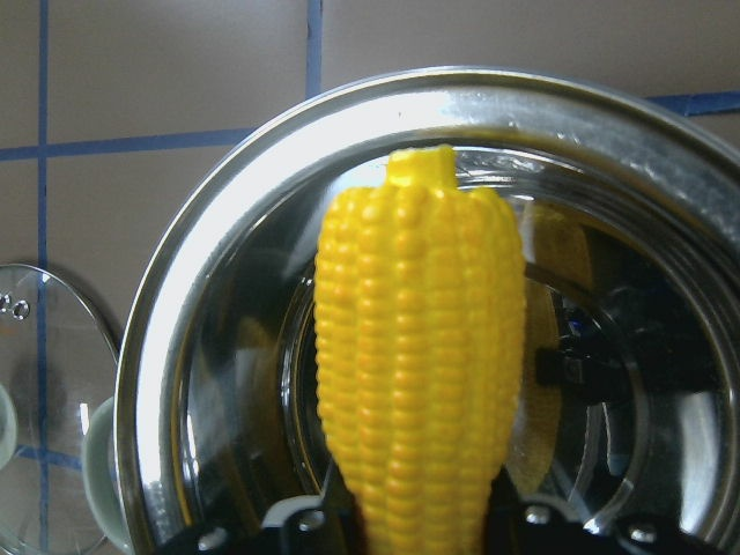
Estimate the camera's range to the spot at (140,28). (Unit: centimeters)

36.5 centimeters

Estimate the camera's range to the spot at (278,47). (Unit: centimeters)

32.3 centimeters

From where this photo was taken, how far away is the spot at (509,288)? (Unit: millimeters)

123 millimeters

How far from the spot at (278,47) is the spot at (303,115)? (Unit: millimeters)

175 millimeters

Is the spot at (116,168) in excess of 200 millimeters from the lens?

yes

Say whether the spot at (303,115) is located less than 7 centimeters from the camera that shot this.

no

